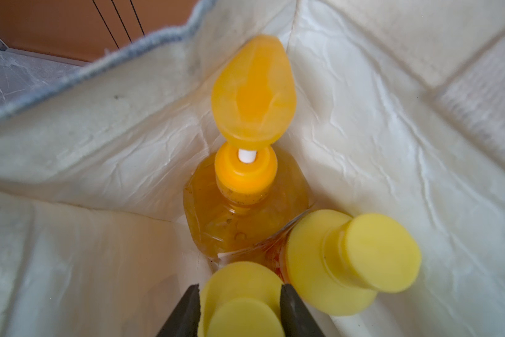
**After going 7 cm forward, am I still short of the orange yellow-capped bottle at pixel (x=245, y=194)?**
No.

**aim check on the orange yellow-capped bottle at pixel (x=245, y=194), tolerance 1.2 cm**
No.

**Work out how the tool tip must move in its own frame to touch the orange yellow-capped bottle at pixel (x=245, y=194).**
Right 0.2 cm, then up 2.9 cm, then forward 3.7 cm.

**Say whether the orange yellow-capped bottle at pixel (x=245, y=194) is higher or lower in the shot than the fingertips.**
Higher.

